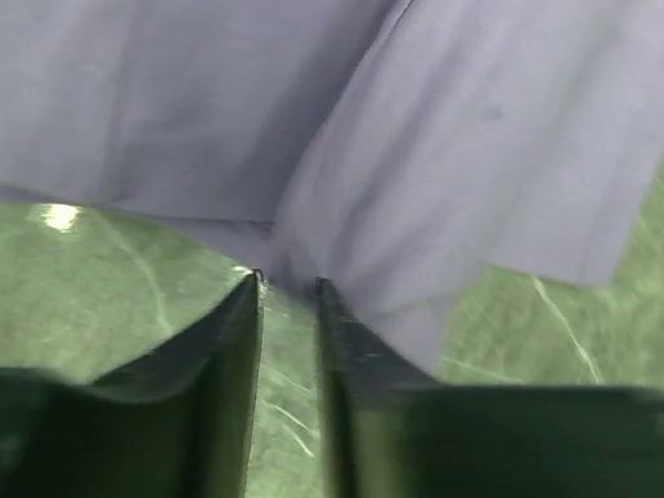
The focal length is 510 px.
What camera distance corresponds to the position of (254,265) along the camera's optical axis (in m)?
0.20

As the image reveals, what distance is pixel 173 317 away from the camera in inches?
7.64

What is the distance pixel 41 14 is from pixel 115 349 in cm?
12.0

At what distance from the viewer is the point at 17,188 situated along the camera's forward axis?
0.535 ft

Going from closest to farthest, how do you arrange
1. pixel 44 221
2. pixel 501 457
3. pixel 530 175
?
pixel 501 457
pixel 44 221
pixel 530 175

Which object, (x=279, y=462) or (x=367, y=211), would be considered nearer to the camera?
(x=367, y=211)

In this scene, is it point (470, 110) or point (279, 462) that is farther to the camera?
point (279, 462)

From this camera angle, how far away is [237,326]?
0.388ft

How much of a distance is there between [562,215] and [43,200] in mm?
210

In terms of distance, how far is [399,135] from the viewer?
0.624ft

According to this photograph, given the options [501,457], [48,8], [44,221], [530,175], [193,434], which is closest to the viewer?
[501,457]

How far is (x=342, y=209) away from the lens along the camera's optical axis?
196 millimetres

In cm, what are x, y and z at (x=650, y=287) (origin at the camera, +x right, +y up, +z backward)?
(15.9, -1.9, -25.7)

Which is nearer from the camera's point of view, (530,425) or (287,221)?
(530,425)

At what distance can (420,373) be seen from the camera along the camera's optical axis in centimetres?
8.1

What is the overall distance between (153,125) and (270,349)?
10.1cm

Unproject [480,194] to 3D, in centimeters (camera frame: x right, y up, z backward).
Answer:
(6.1, 2.2, -20.8)

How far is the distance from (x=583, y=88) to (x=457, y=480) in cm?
20.7

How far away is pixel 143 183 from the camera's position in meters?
0.17

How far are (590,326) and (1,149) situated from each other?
0.869 ft

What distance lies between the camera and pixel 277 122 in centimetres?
17.9

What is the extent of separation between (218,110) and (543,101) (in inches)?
5.04

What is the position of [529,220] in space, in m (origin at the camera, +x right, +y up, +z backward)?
(0.086, 0.012, -0.222)
